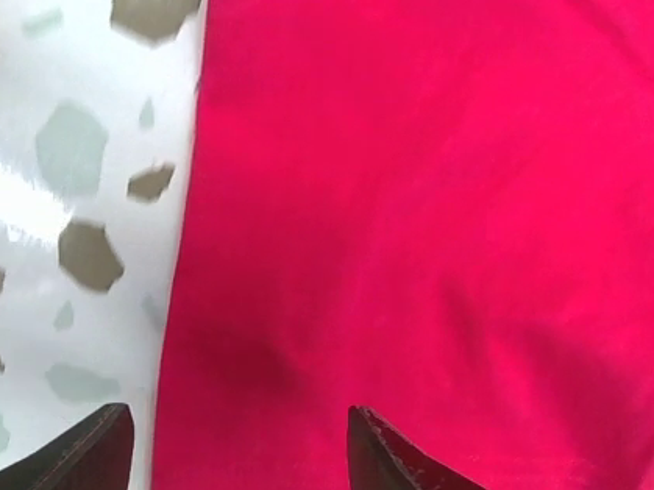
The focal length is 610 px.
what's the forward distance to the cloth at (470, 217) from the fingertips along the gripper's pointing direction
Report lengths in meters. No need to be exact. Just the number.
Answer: 0.06
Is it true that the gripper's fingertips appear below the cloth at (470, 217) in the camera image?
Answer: yes
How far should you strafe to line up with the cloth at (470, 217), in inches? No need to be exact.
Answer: right by 3
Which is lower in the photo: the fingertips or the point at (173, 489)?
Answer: the point at (173, 489)
